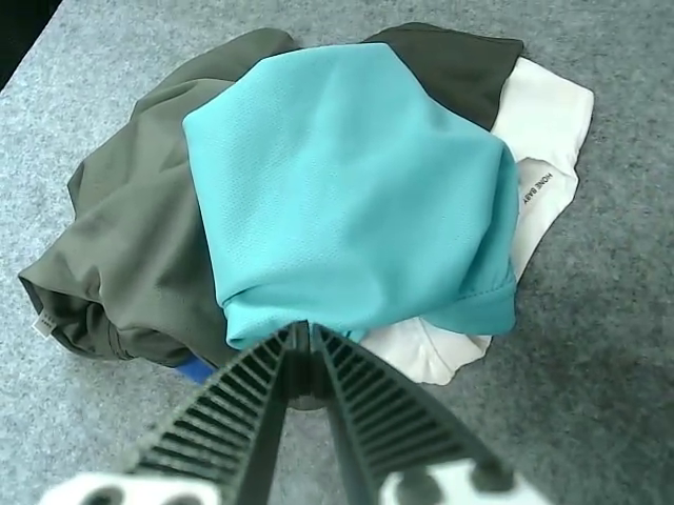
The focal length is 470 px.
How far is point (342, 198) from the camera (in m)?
0.21
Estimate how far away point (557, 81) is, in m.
0.30
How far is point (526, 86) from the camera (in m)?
0.30
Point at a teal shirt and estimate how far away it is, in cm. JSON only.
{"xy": [359, 205], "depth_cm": 20.6}
